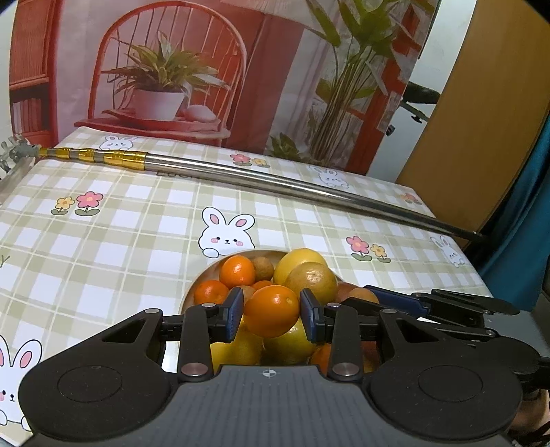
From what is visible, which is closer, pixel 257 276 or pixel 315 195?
pixel 257 276

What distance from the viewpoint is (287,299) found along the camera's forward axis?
12.9 centimetres

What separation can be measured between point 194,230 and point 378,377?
0.284m

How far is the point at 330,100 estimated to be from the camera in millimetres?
641

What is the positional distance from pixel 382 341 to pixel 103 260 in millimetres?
269

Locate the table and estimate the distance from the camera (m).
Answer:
[103, 241], 0.252 m

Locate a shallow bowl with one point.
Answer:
[206,275]

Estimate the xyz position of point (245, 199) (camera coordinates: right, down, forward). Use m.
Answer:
(-0.037, -0.048, 0.387)

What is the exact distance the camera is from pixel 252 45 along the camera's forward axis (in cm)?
50.5

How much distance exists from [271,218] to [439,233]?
0.410 m

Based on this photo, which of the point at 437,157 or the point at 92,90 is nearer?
the point at 92,90

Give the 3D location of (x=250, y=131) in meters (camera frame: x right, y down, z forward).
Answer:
(-0.054, -0.279, 0.678)

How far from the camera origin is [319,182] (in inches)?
19.77

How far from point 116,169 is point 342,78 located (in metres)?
0.604

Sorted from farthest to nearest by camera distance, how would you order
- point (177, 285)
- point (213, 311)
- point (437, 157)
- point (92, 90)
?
point (437, 157) → point (92, 90) → point (177, 285) → point (213, 311)

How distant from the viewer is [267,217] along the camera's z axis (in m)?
0.372

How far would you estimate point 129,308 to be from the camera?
0.208 meters

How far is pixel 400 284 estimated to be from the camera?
1.120ft

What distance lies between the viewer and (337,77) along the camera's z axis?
0.594 m

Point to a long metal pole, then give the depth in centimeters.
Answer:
(275, 179), 40.7 centimeters
